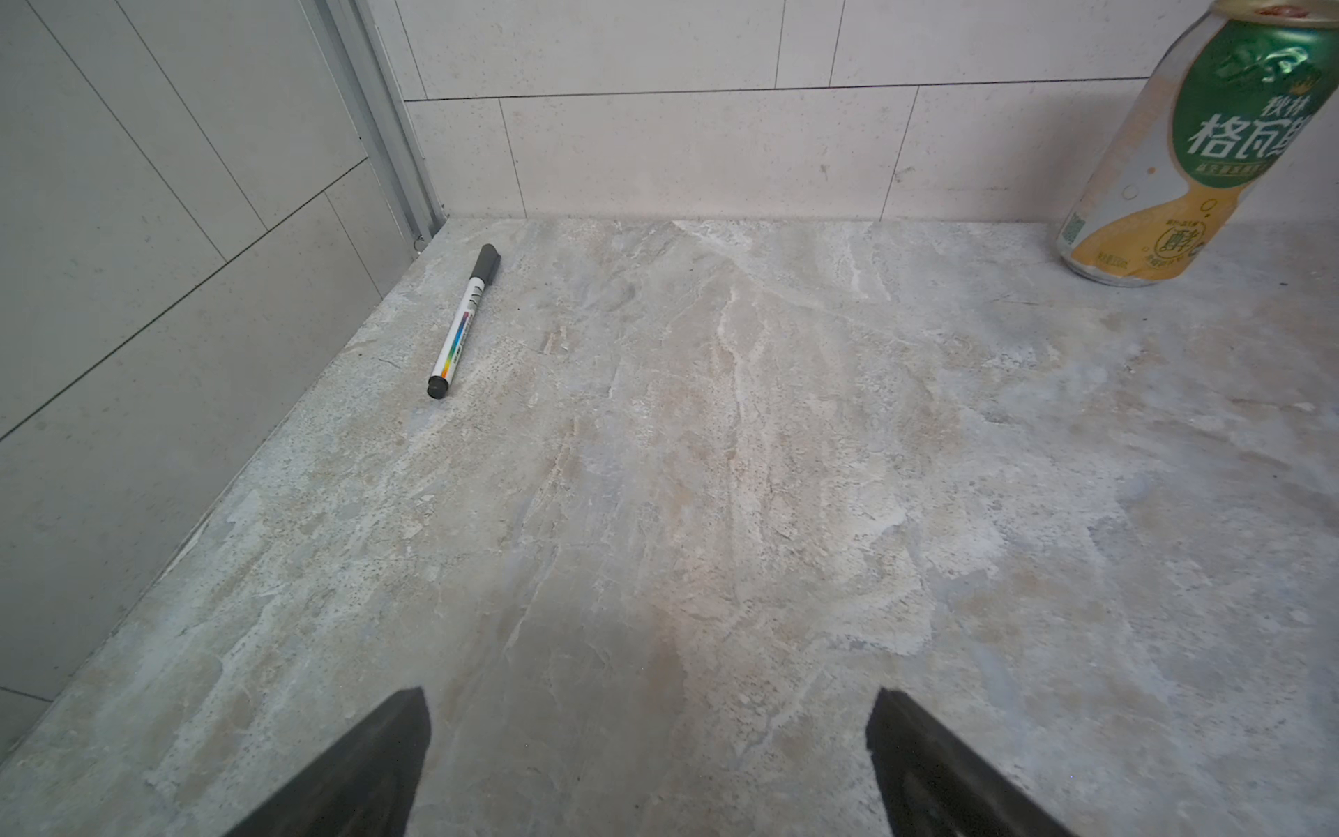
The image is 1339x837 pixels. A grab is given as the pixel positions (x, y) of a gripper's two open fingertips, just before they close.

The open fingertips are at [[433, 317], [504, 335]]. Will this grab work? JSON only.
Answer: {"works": true}

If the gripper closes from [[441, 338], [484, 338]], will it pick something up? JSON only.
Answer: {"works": true}

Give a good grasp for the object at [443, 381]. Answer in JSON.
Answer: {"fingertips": [[447, 318], [493, 315]]}

